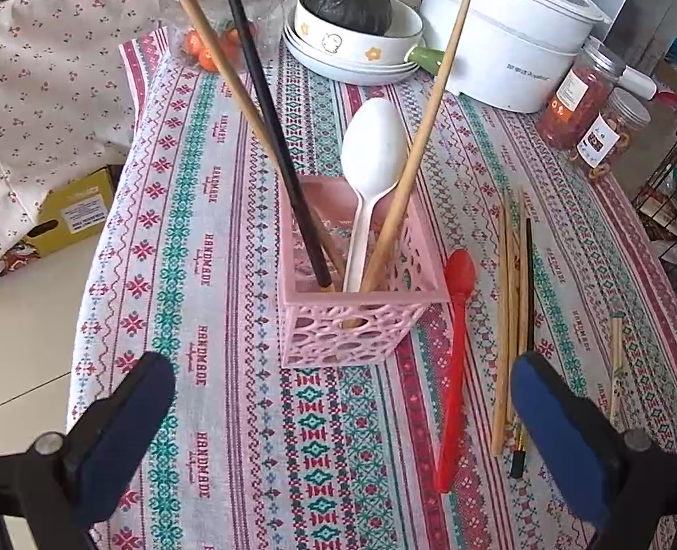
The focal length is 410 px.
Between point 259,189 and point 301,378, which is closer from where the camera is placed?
point 301,378

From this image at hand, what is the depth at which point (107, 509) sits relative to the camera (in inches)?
2.65

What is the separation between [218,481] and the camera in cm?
20.6

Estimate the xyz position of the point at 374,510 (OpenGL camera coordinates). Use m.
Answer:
(0.021, -0.141, -0.214)

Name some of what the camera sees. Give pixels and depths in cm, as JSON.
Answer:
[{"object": "dark squash", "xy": [353, 25], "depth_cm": 36.3}, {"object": "red spoon", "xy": [455, 355], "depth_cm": 27.2}, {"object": "white pot", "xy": [511, 38], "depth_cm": 36.2}, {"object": "white spoon", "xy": [376, 157], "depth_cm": 19.7}, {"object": "black chopstick", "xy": [267, 104], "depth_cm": 16.2}, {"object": "pink perforated utensil basket", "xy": [359, 309], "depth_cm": 19.1}]

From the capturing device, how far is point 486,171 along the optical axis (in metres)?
0.396

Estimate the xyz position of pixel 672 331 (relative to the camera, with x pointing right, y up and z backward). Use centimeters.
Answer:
(35.6, -6.9, -32.4)

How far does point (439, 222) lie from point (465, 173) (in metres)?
0.081

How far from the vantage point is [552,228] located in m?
0.373

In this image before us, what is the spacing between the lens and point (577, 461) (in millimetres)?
69

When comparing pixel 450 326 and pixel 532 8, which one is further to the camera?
pixel 532 8

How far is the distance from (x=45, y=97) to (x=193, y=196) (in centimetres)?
36.4

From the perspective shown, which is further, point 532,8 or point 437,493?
point 532,8

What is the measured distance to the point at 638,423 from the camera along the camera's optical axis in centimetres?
26.8

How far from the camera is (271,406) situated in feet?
0.781

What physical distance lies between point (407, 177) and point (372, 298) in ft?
0.241

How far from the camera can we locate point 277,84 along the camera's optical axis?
15.62 inches

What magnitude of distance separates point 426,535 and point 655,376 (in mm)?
272
